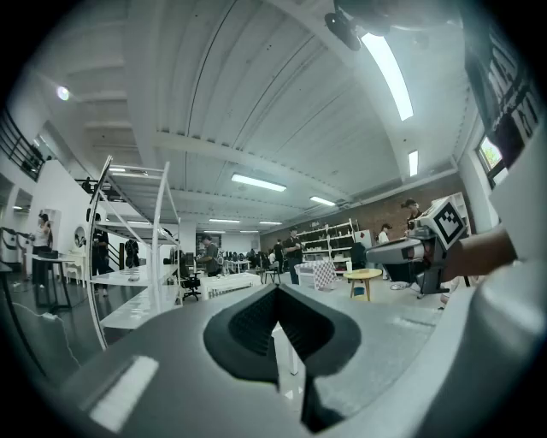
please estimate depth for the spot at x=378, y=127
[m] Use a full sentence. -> The spot at x=378, y=127 has a depth from the camera of 1.51m.
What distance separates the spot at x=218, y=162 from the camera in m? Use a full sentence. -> The distance from the camera to the spot at x=218, y=162 comes out to 2.28m.
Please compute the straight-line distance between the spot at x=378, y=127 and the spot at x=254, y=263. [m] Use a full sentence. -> As the crow flies, the spot at x=378, y=127 to the spot at x=254, y=263 is 5.96m.
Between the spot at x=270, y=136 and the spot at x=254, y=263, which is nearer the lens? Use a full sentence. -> Checking the spot at x=254, y=263 against the spot at x=270, y=136, the one with less depth is the spot at x=270, y=136.
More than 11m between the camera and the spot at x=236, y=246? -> No
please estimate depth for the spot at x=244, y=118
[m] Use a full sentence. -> The image puts the spot at x=244, y=118 at a depth of 1.46m.
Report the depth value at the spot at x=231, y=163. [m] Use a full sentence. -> The spot at x=231, y=163 has a depth from the camera of 2.39m.
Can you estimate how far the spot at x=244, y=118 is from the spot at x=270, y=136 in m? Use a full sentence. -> The spot at x=270, y=136 and the spot at x=244, y=118 are 0.50m apart.
